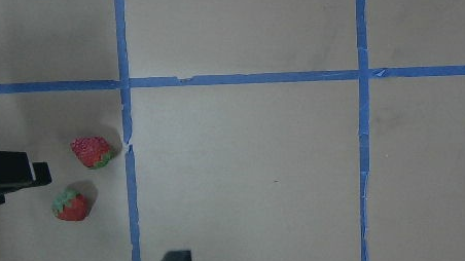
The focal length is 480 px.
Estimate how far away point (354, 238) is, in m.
0.502
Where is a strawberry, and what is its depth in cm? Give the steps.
Pixel: (93, 151)
Opposite edges: (80, 138), (106, 163)
Span in the image = sqrt((106 - 80)^2 + (163 - 138)^2) = 36 px
Actual span: about 3.5 cm
Distance = focal length * actual span / span in the image = 480 * 3.5 / 36 = 46.7 cm
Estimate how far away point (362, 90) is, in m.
0.485
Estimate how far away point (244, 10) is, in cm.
47.8
